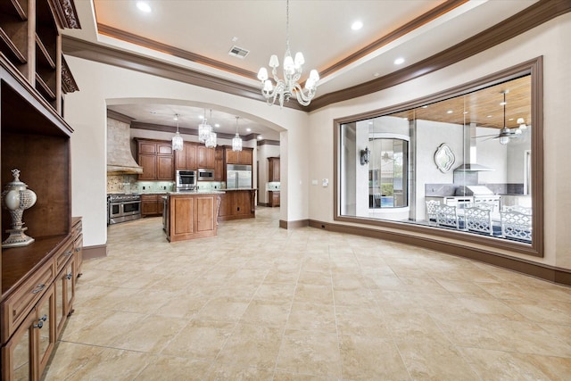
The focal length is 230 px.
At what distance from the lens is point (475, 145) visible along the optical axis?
18.4 feet

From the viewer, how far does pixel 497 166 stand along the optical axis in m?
4.94

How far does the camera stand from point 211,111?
7.24 m

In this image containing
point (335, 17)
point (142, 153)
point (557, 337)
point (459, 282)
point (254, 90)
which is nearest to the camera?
point (557, 337)

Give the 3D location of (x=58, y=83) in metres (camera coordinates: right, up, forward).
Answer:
(-2.13, 1.00, 2.18)

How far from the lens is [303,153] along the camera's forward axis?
6.25m

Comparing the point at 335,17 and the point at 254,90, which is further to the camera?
the point at 254,90

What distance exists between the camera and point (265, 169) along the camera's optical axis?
39.0 ft

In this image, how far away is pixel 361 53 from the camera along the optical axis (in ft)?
13.6

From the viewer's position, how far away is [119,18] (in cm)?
333

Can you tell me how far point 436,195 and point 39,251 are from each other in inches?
295

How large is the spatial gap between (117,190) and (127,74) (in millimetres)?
5324

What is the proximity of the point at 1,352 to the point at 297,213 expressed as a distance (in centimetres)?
542

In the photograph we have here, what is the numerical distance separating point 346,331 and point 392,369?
42 centimetres

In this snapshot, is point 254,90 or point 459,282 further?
point 254,90

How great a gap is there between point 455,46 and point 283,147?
385 centimetres

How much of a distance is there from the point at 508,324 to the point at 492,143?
4777mm

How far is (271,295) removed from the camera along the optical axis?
8.11 feet

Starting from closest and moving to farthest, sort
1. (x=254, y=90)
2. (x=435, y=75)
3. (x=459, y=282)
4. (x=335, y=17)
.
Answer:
(x=459, y=282)
(x=335, y=17)
(x=435, y=75)
(x=254, y=90)

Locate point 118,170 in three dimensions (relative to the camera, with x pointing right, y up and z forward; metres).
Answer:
(-5.12, 0.60, 7.11)

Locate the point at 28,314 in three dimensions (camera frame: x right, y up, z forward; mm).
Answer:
(-1247, -601, 1127)

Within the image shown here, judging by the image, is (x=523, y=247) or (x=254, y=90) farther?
(x=254, y=90)

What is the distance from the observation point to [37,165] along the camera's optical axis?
191 cm
